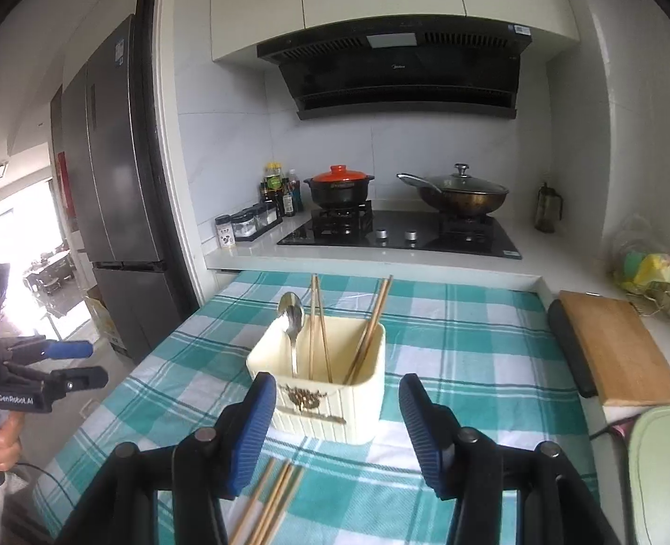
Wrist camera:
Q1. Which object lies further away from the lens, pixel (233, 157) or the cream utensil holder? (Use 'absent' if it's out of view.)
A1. pixel (233, 157)

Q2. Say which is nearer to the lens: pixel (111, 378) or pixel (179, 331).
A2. pixel (179, 331)

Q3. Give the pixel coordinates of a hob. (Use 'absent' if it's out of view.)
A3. (401, 235)

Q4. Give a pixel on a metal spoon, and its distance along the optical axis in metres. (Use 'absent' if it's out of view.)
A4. (291, 315), 0.412 m

